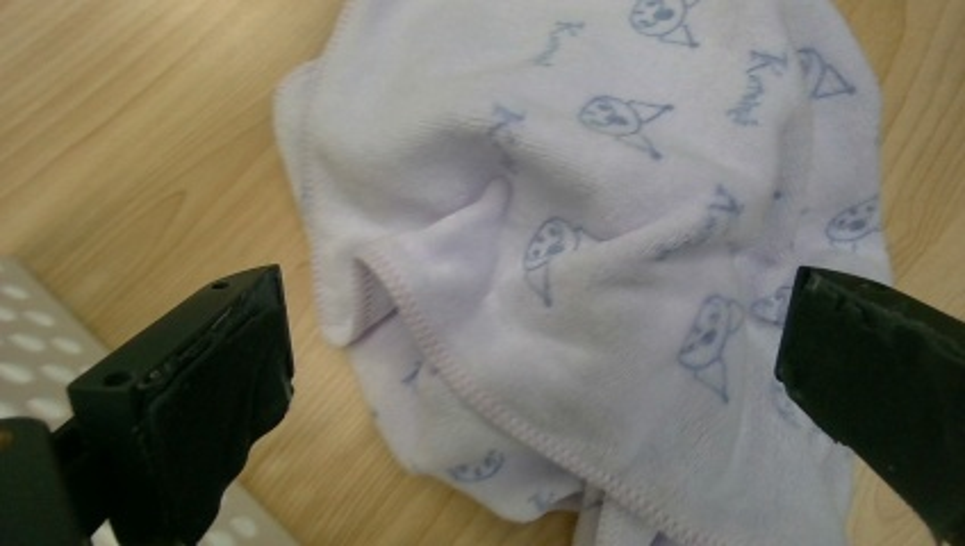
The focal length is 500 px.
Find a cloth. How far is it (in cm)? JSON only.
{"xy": [592, 228], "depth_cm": 13.5}
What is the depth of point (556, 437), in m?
0.137
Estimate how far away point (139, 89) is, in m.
0.217
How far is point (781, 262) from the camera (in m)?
0.168
